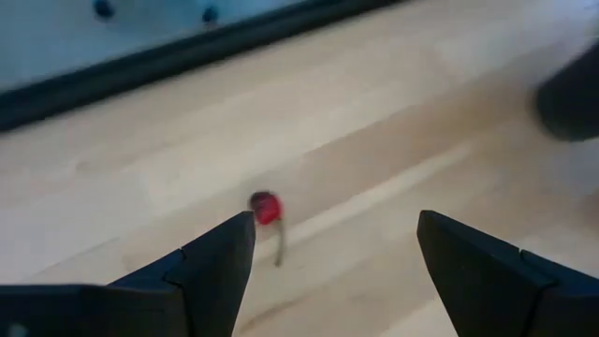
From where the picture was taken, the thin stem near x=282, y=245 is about 221 millimeters away.
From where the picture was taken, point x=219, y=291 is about 76 millimeters away.
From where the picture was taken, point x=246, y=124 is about 240 millimeters away.
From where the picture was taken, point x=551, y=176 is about 278 millimeters away.
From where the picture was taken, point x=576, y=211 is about 273 millimeters away.
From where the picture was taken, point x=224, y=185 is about 225 millimeters away.
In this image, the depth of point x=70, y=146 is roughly 212 millimeters.
